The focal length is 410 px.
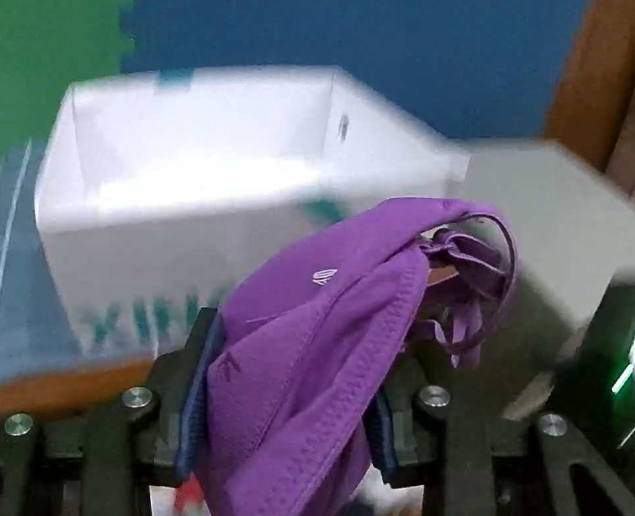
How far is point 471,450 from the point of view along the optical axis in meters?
0.067

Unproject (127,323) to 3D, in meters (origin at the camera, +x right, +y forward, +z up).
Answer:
(-0.113, 0.227, -0.042)

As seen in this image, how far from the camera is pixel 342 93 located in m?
0.411

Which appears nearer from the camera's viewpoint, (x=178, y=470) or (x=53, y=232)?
(x=178, y=470)

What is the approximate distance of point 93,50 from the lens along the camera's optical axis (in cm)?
43.3

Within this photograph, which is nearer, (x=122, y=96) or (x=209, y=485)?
(x=209, y=485)

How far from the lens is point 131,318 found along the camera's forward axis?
22.5cm

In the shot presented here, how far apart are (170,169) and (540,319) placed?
447 millimetres

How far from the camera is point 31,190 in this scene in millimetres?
352

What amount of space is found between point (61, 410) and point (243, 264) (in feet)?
0.522

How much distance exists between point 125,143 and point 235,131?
116mm

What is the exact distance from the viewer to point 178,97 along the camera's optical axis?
0.356 metres

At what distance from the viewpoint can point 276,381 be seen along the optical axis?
0.085m

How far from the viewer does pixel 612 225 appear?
1.832 feet

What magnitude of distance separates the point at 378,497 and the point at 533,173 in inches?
22.74

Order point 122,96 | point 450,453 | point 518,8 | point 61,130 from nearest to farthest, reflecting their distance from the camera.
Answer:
point 450,453 < point 61,130 < point 122,96 < point 518,8

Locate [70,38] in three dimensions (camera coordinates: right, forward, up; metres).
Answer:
(-0.325, 0.409, 0.285)

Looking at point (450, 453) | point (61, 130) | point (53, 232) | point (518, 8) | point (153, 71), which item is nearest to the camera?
point (450, 453)

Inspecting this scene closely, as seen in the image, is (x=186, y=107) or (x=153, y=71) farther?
(x=153, y=71)

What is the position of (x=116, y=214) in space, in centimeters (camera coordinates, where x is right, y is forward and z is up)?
(-9.5, 17.6, 1.9)

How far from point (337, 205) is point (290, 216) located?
2.8 centimetres

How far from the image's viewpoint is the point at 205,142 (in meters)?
0.401

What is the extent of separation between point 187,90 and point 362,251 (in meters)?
0.323
